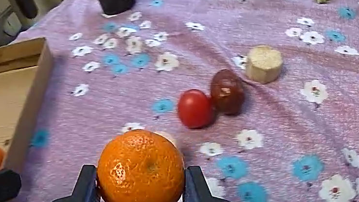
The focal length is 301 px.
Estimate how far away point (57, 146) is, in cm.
28.3
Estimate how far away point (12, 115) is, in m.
0.33
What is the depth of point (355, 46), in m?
0.25
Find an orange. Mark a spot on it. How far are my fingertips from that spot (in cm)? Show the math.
Where the fingertips would meet: pixel (141, 180), depth ≈ 12.9 cm
Orange: pixel (141, 173), depth ≈ 10.8 cm
Ahead = object depth - fingertip depth = 10.8 - 12.9 = -2.1 cm
Right of the fingertips ≈ 0.0 cm
Down from the fingertips ≈ -0.9 cm
Total distance = √(ahead² + right² + down²) = √((-2.1)² + 0.0² + (-0.9)²) = 2.3 cm
